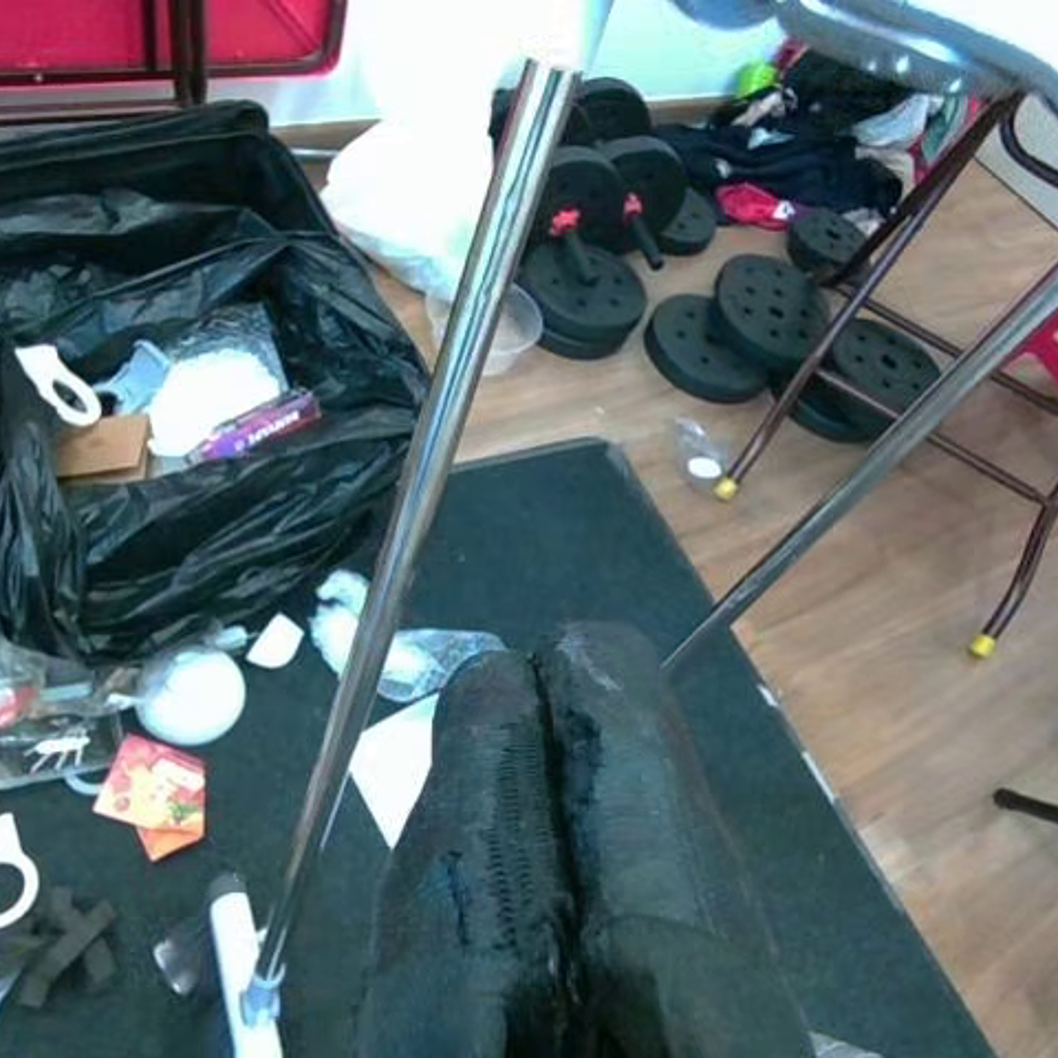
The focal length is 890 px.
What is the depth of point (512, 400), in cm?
116.2
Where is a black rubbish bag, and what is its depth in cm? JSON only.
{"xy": [98, 574], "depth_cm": 71.4}
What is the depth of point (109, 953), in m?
0.677
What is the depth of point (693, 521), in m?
1.138
